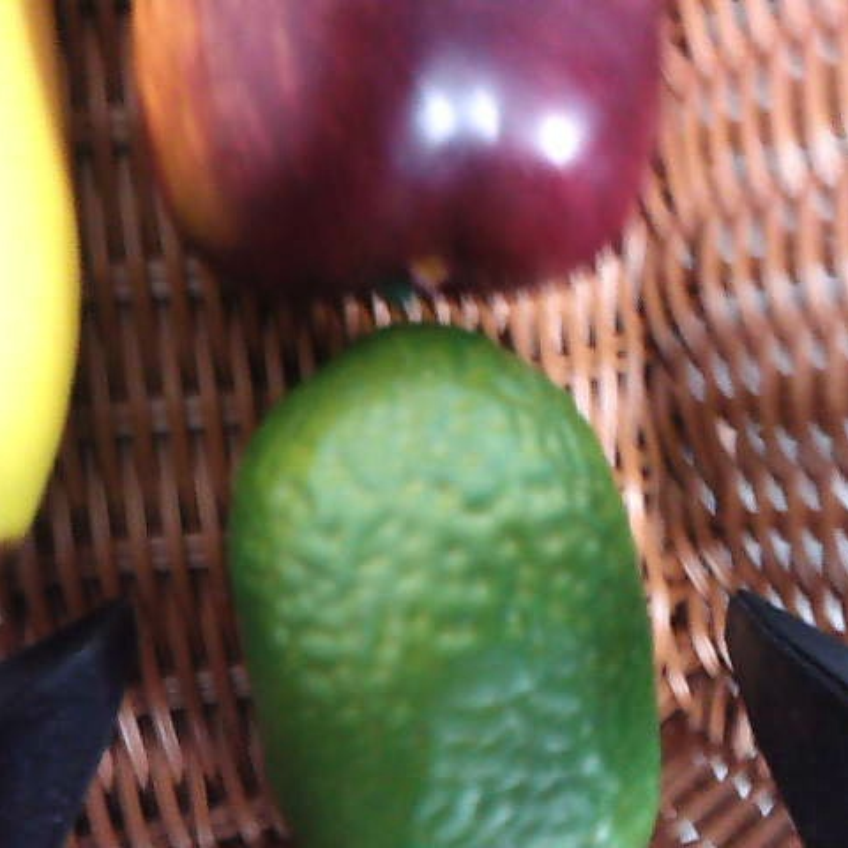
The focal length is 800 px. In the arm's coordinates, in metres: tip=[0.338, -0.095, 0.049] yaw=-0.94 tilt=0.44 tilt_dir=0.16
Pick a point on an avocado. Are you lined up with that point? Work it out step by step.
Avocado: at (449, 601)
Spot straight below the gripper: (440, 617)
Error right in the image ≈ -0.007 m
Error up in the image ≈ 0.010 m
Image right, in the arm's axes = (cos(yaw), sin(yaw)) = (cos(-0.94), sin(-0.94)) = (0.590, -0.808)
Image up, in the arm's axes = (-sin(yaw), cos(yaw)) = (0.808, 0.590)
Move = error right × image right + error up × image up = -0.007 × (0.590, -0.808) + 0.010 × (0.808, 0.590) = (0.004, 0.012) m
New position = tip + move = (0.338, -0.095) + (0.004, 0.012) = (0.342, -0.083) m
Distance to move = √(0.004² + 0.012²) = 0.013 m
Lined up (within 0.02 m)? 0.013 < 0.02, so yes
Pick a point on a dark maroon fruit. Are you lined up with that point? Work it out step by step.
Dark maroon fruit: at (401, 131)
Spot straight below the gripper: (440, 617)
Error right in the image ≈ -0.013 m
Error up in the image ≈ 0.059 m
Image right, in the arm's axes = (cos(yaw), sin(yaw)) = (cos(-0.94), sin(-0.94)) = (0.590, -0.808)
Image up, in the arm's axes = (-sin(yaw), cos(yaw)) = (0.808, 0.590)
Move = error right × image right + error up × image up = -0.013 × (0.590, -0.808) + 0.059 × (0.808, 0.590) = (0.040, 0.045) m
New position = tip + move = (0.338, -0.095) + (0.040, 0.045) = (0.378, -0.050) m
Distance to move = √(0.040² + 0.045²) = 0.060 m
Lined up (within 0.02 m)? 0.060 ≥ 0.02, so no
